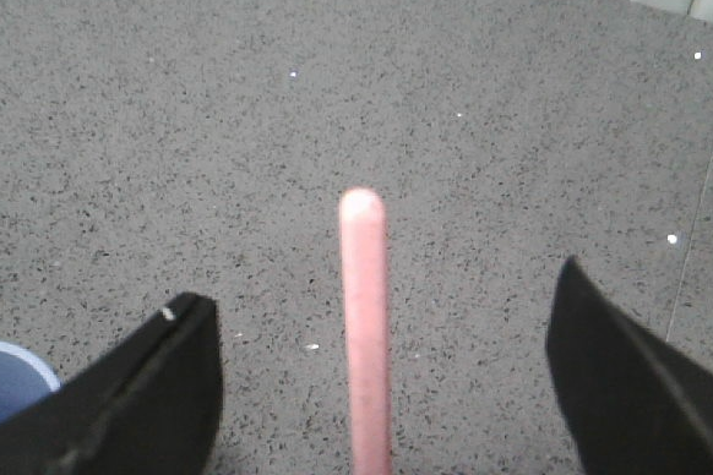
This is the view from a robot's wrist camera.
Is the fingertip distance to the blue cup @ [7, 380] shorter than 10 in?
yes

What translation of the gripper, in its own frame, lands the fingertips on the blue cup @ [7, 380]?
left 4.6 in, down 2.4 in and forward 2.3 in

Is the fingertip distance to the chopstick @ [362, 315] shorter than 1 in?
yes

